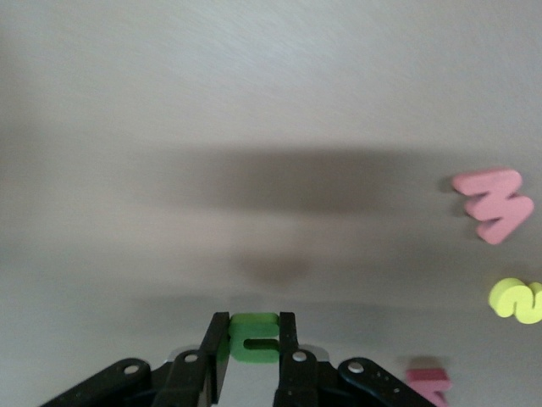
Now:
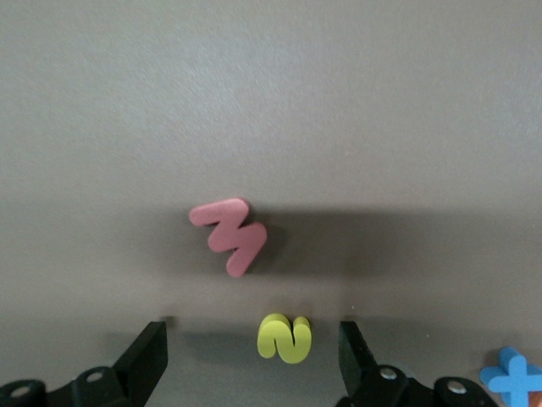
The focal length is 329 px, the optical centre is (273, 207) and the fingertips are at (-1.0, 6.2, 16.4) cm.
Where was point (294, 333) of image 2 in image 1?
[536, 297]
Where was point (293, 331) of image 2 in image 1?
[535, 295]
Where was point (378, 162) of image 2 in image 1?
out of view
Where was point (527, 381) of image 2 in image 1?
out of view
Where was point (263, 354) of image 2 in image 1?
[501, 313]
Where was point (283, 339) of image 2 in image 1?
[524, 302]
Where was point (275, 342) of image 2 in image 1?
[515, 304]
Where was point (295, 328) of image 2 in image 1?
[538, 293]
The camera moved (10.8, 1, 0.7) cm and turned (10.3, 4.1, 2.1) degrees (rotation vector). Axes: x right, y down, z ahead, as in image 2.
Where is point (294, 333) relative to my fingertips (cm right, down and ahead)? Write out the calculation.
Match in image 1: (536, 297)
Lens distortion: small
Without the rotation = (536, 297) rotated by (-10.3, -4.1, -2.1) degrees = (519, 348)
Disparity in x = 519 − 294 = 225 px
Pixels from centre = 519 − 273 = 246 px
Depth = (focal length × move right − pixels from centre × move ahead) ÷ disparity = (329 × 10.8 − 246 × 0.7) ÷ 225 = (3553.2 − 172.2) ÷ 225 = 3381 ÷ 225 = 15.0 cm
Right of the camera = (x − centre x) × depth ÷ focal length = (294 − 273) × 15.0 ÷ 329 = 1.0 cm
Down from the camera = (y − centre y) × depth ÷ focal length = (333 − 207) × 15.0 ÷ 329 = 5.7 cm
From the fingertips = (right, down, depth) − fingertips = (1.0, 5.7, 15.0) − (-1.0, 6.2, 16.4) = (2.0, -0.5, -1.4) cm
Between the fingers? yes
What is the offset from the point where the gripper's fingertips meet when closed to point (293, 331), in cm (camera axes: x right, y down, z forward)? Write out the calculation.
Match in image 1: (535, 295)
Lens distortion: small
Without the rotation = (535, 295) rotated by (-10.3, -4.1, -2.1) degrees = (517, 346)
Disparity in x = 517 − 293 = 224 px
Pixels from centre = 517 − 273 = 244 px
Depth = (focal length × move right − pixels from centre × move ahead) ÷ disparity = (329 × 10.8 − 244 × 0.7) ÷ 224 = (3553.2 − 170.8) ÷ 224 = 3382.4 ÷ 224 = 15.1 cm
Right of the camera = (x − centre x) × depth ÷ focal length = (293 − 273) × 15.1 ÷ 329 = 0.9 cm
Down from the camera = (y − centre y) × depth ÷ focal length = (331 − 207) × 15.1 ÷ 329 = 5.7 cm
From the fingertips = (right, down, depth) − fingertips = (0.9, 5.7, 15.1) − (-1.0, 6.2, 16.4) = (1.9, -0.5, -1.3) cm
Between the fingers? yes
